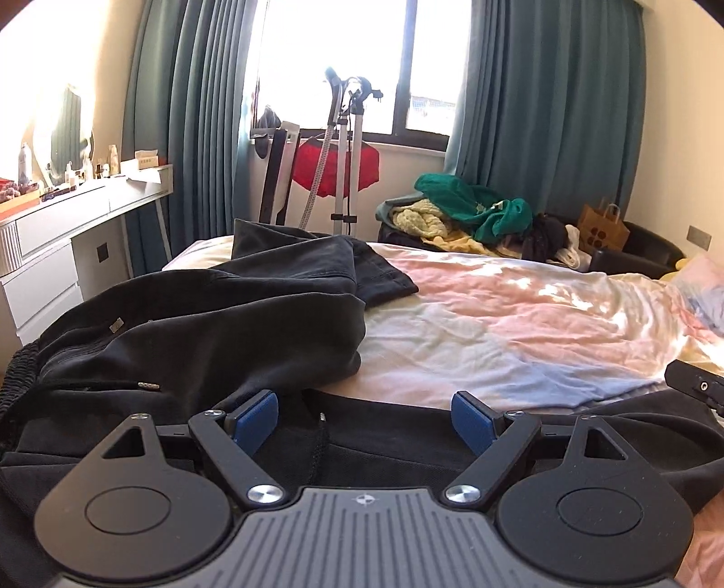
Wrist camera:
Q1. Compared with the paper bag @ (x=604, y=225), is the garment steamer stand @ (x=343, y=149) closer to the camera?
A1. Yep.

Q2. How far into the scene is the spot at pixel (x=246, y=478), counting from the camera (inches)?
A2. 2.6

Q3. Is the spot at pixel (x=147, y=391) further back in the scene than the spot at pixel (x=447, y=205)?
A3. Nope.

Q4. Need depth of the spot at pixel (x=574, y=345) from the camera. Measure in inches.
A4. 19.6

